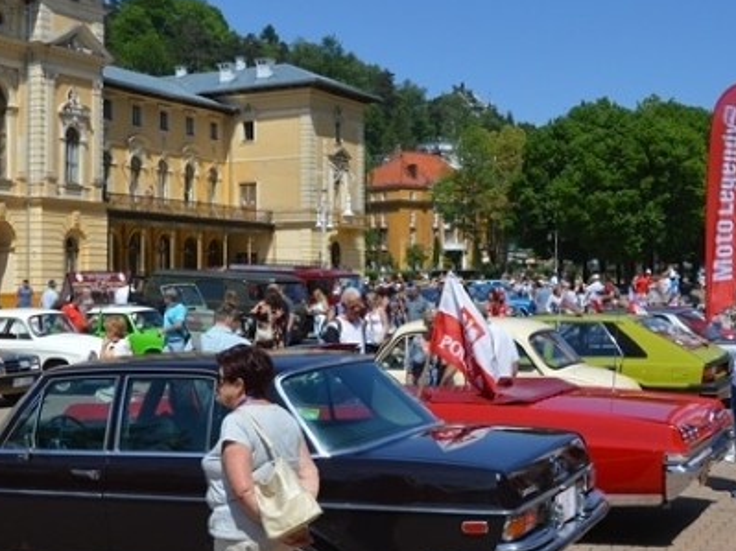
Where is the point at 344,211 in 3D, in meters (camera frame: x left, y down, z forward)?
(1.52, -3.97, 79.41)

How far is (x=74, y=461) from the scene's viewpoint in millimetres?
7504

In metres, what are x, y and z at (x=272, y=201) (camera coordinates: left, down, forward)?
(5.76, -4.40, 76.61)

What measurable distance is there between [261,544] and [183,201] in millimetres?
66039

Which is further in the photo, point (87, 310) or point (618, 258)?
point (618, 258)

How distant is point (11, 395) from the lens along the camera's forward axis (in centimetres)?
2091

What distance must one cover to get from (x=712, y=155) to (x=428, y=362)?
1038 cm

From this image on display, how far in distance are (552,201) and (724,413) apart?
66.5m

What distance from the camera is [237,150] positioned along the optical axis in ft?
255

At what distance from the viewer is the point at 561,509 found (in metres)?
7.26

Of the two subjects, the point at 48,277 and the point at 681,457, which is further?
the point at 48,277

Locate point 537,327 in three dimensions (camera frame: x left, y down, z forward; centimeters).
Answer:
(-185, 57, 1421)

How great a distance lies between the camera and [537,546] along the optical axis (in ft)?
22.3

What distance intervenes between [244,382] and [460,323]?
18.8ft

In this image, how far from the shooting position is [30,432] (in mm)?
7814

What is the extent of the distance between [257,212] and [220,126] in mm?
5953

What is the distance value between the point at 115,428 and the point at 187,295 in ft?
93.8

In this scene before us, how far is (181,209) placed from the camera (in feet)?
227

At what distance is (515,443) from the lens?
7456 millimetres

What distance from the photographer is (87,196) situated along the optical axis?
5536 cm

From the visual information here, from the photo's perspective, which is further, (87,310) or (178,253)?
(178,253)

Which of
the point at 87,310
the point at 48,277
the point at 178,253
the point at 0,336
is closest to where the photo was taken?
the point at 0,336

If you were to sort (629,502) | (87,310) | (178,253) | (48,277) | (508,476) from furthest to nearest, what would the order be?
(178,253) → (48,277) → (87,310) → (629,502) → (508,476)
